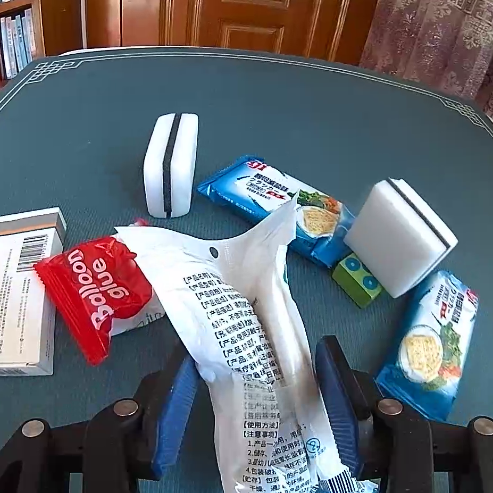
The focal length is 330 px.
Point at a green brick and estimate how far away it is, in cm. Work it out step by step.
Pixel: (357, 279)
Opposite edges: (339, 261), (372, 301)
Apparent size = √((372 - 339)² + (301 - 261)²) = 52 px
Physical size ≈ 3.0 cm
Depth = focal length × physical size / apparent size = 330 × 3.0 / 52 = 19.0 cm
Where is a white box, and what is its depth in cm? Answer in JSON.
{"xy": [6, 300], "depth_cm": 13.4}
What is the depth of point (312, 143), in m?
0.283
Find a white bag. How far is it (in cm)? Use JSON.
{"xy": [258, 337], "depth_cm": 11.4}
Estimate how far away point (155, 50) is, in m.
0.381
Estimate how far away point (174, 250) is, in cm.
12.0
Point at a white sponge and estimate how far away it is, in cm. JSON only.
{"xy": [171, 165], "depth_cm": 17.5}
